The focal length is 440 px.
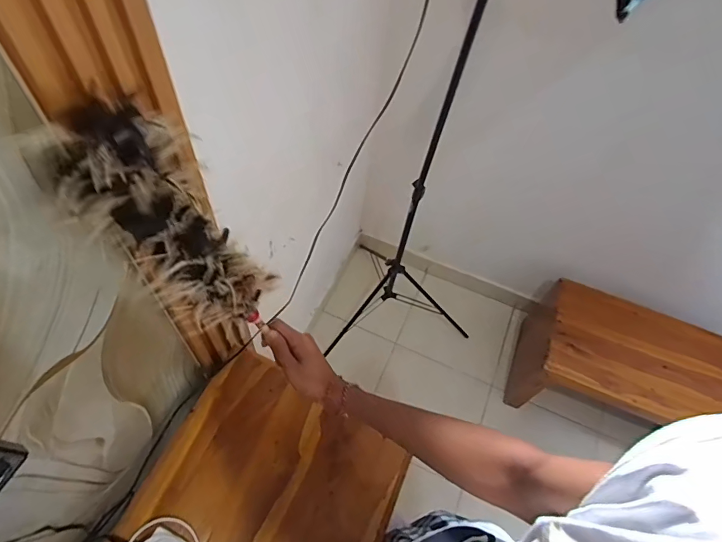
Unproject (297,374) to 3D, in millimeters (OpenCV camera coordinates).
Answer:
(-87, 139, 592)

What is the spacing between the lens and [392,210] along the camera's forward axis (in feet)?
6.050

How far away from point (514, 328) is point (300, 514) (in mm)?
1336

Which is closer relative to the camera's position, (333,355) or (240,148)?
(240,148)

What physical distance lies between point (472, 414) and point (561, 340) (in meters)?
0.475

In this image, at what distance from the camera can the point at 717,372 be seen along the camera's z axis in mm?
1449

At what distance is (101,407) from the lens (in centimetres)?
66.4

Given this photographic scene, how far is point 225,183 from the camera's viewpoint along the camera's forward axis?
41.17 inches

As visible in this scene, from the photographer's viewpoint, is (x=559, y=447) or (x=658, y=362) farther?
(x=559, y=447)

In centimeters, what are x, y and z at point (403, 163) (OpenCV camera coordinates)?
(15.6, -40.1, 167.3)

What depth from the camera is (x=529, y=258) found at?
183.2cm

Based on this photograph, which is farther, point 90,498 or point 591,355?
point 591,355

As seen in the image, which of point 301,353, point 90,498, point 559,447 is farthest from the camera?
point 559,447

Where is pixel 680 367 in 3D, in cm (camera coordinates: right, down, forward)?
(99.5, 30.1, 145.7)

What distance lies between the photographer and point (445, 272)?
6.488 ft

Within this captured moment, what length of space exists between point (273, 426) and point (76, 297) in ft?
1.596

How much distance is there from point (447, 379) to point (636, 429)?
649mm

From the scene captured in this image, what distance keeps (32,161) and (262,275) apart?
0.269m

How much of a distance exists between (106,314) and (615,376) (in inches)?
56.31

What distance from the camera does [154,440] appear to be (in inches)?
34.35

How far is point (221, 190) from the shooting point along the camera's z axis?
3.434ft

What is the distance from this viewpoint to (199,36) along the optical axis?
862 millimetres

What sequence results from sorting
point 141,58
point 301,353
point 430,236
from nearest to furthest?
point 141,58
point 301,353
point 430,236
